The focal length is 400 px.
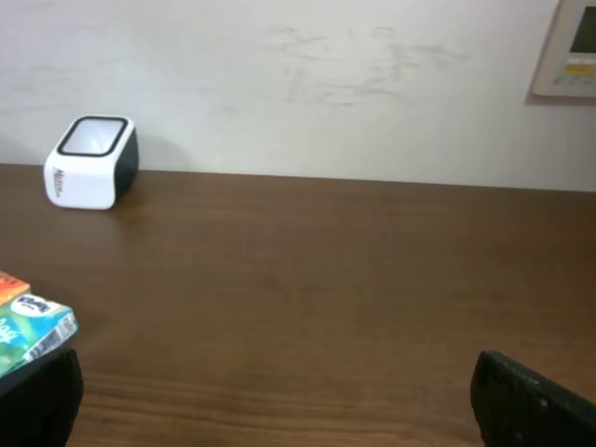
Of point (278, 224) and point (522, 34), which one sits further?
point (522, 34)

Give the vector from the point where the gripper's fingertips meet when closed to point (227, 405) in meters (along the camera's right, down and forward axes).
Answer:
(-0.043, 0.091, 0.180)

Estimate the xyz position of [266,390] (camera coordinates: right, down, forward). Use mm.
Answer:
(-23, 119, 287)

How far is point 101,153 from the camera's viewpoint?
494mm

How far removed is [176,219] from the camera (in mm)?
490

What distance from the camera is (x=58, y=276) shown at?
0.381m

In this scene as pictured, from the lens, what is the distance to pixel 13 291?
31.3 cm

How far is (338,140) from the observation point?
2.016 feet

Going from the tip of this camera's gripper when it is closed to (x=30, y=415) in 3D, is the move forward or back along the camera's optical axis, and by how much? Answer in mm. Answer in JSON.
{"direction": "back", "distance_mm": 21}

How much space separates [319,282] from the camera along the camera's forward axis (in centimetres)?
40.2

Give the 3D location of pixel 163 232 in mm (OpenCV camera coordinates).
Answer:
(-158, 11, 462)

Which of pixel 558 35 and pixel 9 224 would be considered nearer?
pixel 9 224

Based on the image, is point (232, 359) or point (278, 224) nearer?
point (232, 359)

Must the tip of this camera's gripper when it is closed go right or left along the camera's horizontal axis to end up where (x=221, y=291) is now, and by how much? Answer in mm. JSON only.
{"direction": "left", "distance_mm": 67}

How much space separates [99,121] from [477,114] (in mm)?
538

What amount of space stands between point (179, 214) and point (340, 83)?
28.9cm

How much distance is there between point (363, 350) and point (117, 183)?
1.201ft

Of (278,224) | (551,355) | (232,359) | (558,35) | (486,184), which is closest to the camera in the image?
(232,359)

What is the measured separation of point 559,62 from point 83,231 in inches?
25.62

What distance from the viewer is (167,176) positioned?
0.603 m

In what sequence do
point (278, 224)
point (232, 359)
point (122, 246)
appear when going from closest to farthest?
point (232, 359) < point (122, 246) < point (278, 224)

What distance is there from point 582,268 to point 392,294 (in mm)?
231

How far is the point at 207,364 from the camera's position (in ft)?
0.996

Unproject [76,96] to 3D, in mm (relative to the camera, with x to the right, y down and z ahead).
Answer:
(-330, -190, 578)

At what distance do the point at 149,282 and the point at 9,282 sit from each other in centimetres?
11.6

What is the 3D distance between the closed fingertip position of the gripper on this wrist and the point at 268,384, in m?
0.215

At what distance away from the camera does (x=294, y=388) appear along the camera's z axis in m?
0.291
